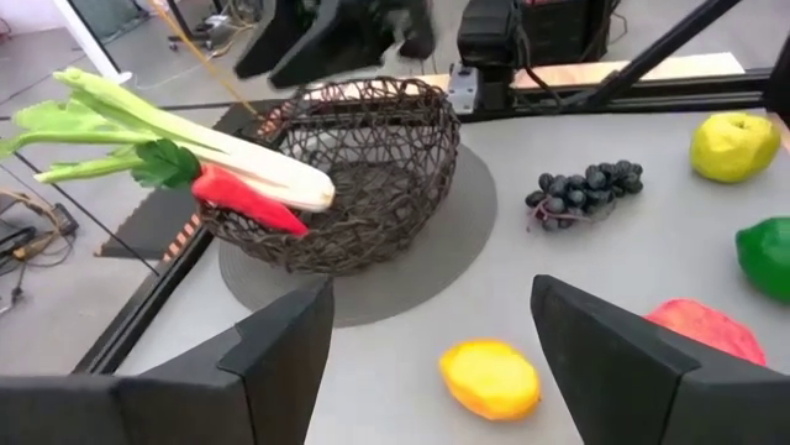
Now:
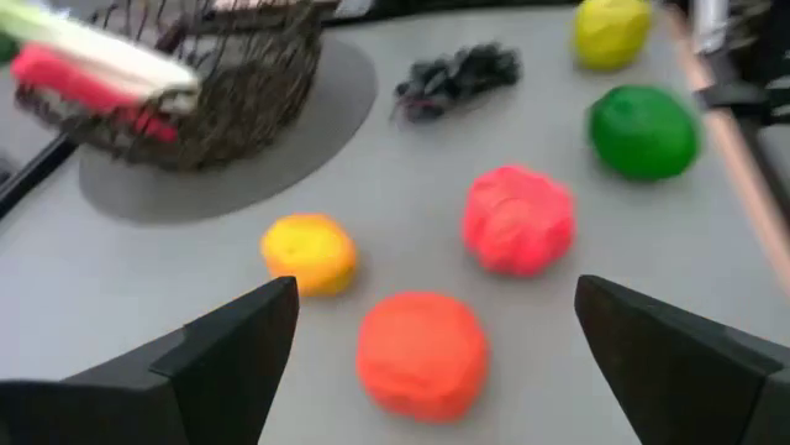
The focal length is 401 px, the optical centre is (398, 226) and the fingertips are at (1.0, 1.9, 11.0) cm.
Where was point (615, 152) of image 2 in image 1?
[772, 280]
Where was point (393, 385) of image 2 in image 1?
out of view
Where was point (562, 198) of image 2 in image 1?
[746, 334]
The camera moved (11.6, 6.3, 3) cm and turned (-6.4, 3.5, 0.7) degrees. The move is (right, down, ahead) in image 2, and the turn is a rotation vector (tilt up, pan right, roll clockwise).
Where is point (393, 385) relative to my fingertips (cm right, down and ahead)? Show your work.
Match in image 1: out of view, so can't triangulate
Depth ≈ 20.5 cm
Right of the camera = (x - centre x) * depth / focal length = (393 - 398) * 20.5 / 401 = -0.3 cm
Down from the camera = (y - centre y) * depth / focal length = (385 - 226) * 20.5 / 401 = 8.1 cm
From the fingertips = (right, down, depth) - fingertips = (-0.3, 8.1, 20.5) - (1.0, 1.9, 11.0) = (-1.3, 6.2, 9.5) cm
Between the fingers? no
